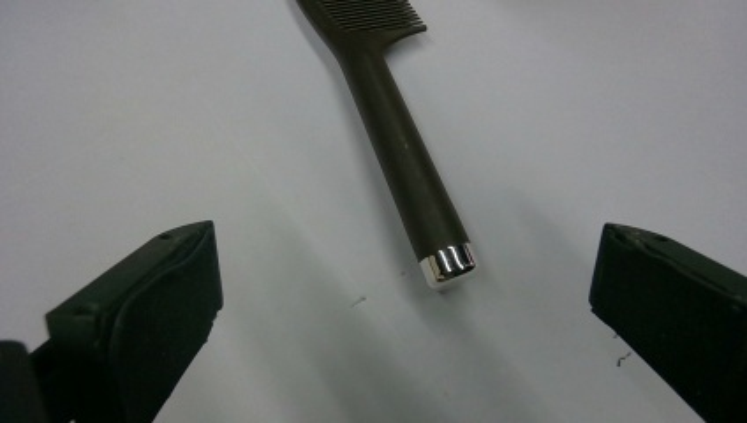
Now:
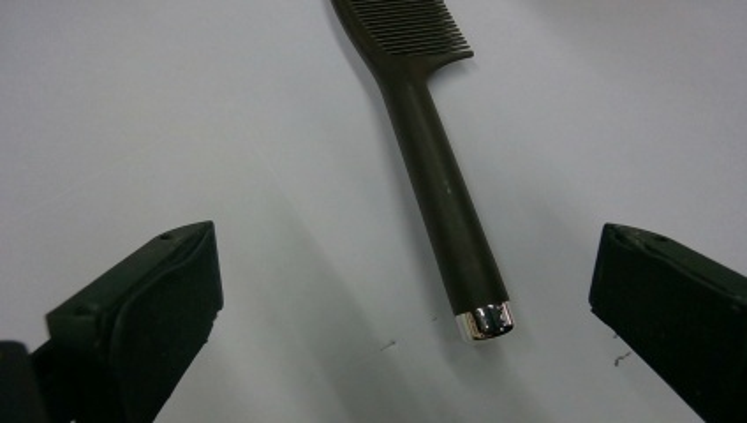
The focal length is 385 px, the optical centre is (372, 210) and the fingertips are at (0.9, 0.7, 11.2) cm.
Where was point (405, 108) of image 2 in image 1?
[363, 77]
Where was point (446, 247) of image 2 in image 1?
[406, 197]
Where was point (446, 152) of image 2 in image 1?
[403, 113]
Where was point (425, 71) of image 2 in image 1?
[381, 44]
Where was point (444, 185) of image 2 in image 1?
[402, 141]
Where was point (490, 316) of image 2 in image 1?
[451, 257]
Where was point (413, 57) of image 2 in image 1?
[369, 32]
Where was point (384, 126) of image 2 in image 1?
[347, 102]
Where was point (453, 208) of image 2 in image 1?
[411, 162]
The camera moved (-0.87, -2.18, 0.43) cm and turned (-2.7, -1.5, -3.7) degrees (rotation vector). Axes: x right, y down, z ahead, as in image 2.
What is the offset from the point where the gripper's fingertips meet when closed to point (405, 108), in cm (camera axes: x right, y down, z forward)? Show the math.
In image 1: (363, 77)
Lens distortion: small
With the camera's turn undone = (363, 77) rotated by (2.7, 1.5, 3.7) degrees = (382, 56)
Parallax in y = 56 − 108 = -52 px
Pixels from centre = 56 − 210 = -154 px
Depth = (focal length × move down − pixels from centre × move ahead) ÷ parallax = (385 × (-2.18) − (-154) × 0.43) ÷ (-52) = (-839.3 − (-66.22)) ÷ (-52) = -773.08 ÷ (-52) = 14.9 cm
Right of the camera = (x − centre x) × depth ÷ focal length = (405 − 372) × 14.9 ÷ 385 = 1.3 cm
Down from the camera = (y − centre y) × depth ÷ focal length = (108 − 210) × 14.9 ÷ 385 = -3.9 cm
From the fingertips = (right, down, depth) − fingertips = (1.3, -3.9, 14.9) − (0.9, 0.7, 11.2) = (0.4, -4.6, 3.7) cm
Between the fingers? no
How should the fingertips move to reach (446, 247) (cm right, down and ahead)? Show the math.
In image 1: (406, 197)
Lens distortion: small
With the camera's turn undone = (406, 197) rotated by (2.7, 1.5, 3.7) degrees = (418, 181)
Parallax in y = 181 − 247 = -66 px
Pixels from centre = 181 − 210 = -29 px
Depth = (focal length × move down − pixels from centre × move ahead) ÷ parallax = (385 × (-2.18) − (-29) × 0.43) ÷ (-66) = (-839.3 − (-12.47)) ÷ (-66) = -826.83 ÷ (-66) = 12.5 cm
Right of the camera = (x − centre x) × depth ÷ focal length = (446 − 372) × 12.5 ÷ 385 = 2.4 cm
Down from the camera = (y − centre y) × depth ÷ focal length = (247 − 210) × 12.5 ÷ 385 = 1.2 cm
From the fingertips = (right, down, depth) − fingertips = (2.4, 1.2, 12.5) − (0.9, 0.7, 11.2) = (1.5, 0.5, 1.3) cm
Between the fingers? maybe
